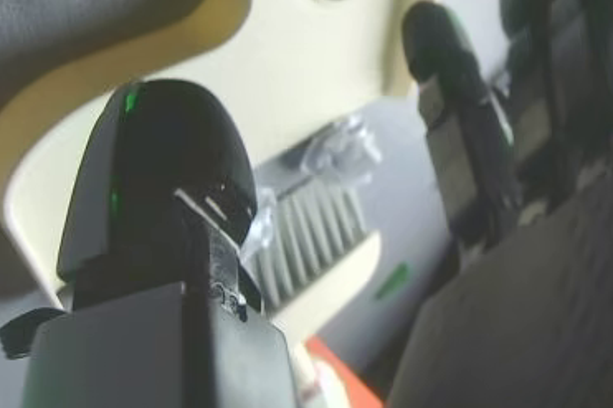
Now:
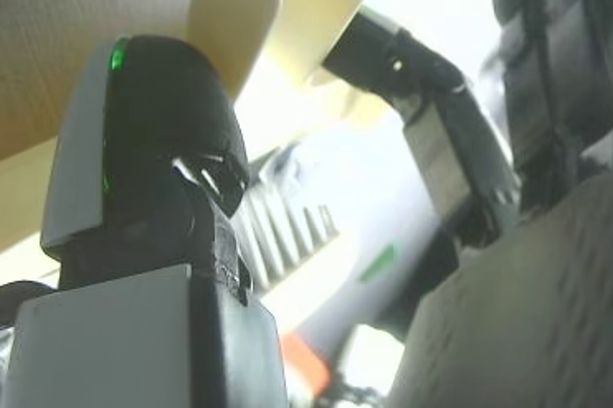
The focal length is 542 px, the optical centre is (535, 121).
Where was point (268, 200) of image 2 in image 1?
[306, 207]
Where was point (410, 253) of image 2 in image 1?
[422, 270]
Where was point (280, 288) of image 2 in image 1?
[317, 285]
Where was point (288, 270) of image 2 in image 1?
[323, 269]
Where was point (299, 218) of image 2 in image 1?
[331, 224]
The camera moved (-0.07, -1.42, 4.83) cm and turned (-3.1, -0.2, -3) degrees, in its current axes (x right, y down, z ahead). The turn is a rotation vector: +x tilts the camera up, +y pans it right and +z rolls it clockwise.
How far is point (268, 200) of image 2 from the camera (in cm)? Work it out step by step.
Match in image 1: (306, 207)
Lens distortion: small
With the camera's turn undone = (306, 207) rotated by (3.1, 0.2, 3) degrees = (306, 165)
Parallax in x = 306 − 268 = 38 px
Pixels from centre = 306 − 535 = -229 px
Depth = (focal length × move right − pixels from centre × move ahead) / parallax = (542 × (-0.07) − (-229) × 4.83) / 38 = (-37.94 − (-1106.07)) / 38 = 1068.13 / 38 = 28.1 cm
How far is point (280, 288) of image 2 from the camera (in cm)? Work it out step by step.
Match in image 1: (317, 285)
Lens distortion: small
With the camera's turn undone = (317, 285) rotated by (3.1, 0.2, 3) degrees = (315, 242)
Parallax in y = 242 − 288 = -46 px
Pixels from centre = 242 − 121 = 121 px
Depth = (focal length × move down − pixels from centre × move ahead) / parallax = (542 × (-1.42) − 121 × 4.83) / (-46) = (-769.64 − 584.43) / (-46) = -1354.07 / (-46) = 29.4 cm
